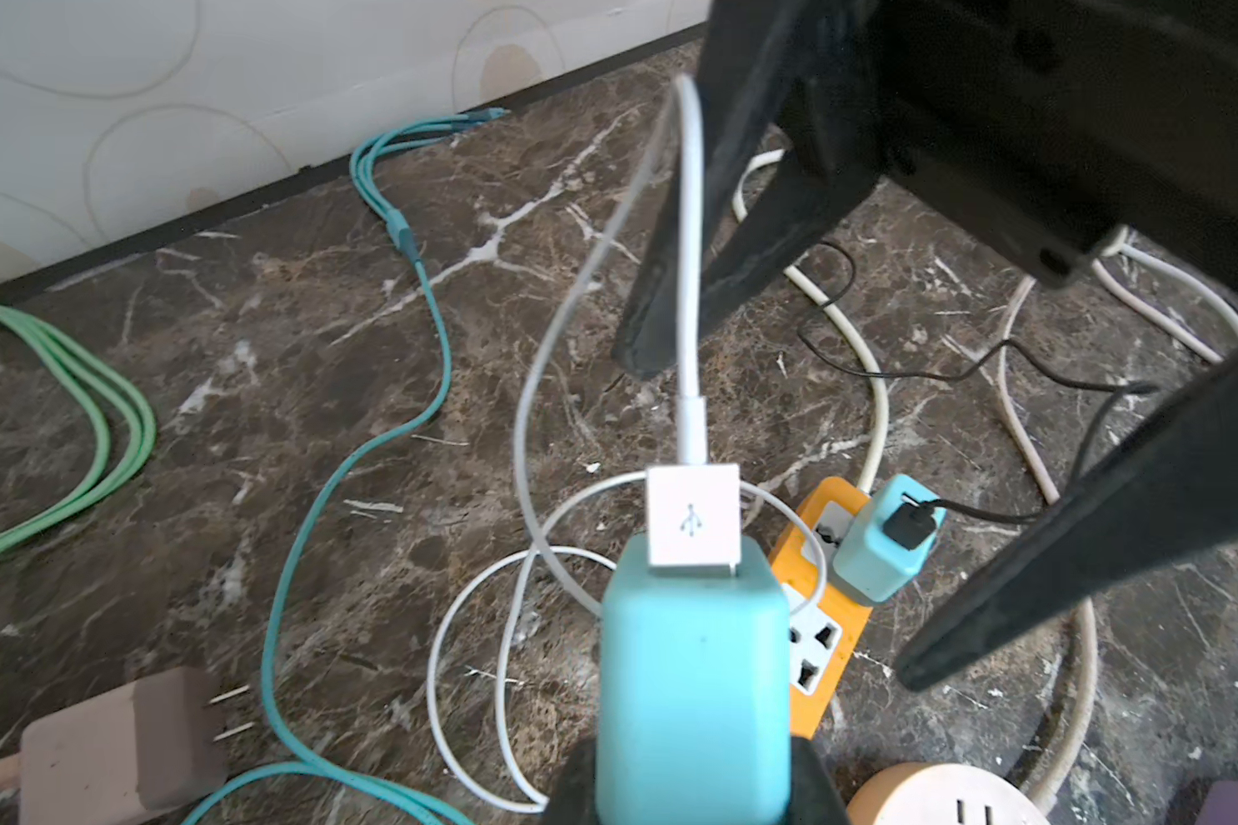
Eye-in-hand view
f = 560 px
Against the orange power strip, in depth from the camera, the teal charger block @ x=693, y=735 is closer.
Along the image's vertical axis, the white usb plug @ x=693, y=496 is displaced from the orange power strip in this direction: up.
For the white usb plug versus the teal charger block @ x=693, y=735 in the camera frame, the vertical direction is up.
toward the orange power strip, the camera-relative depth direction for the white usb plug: farther
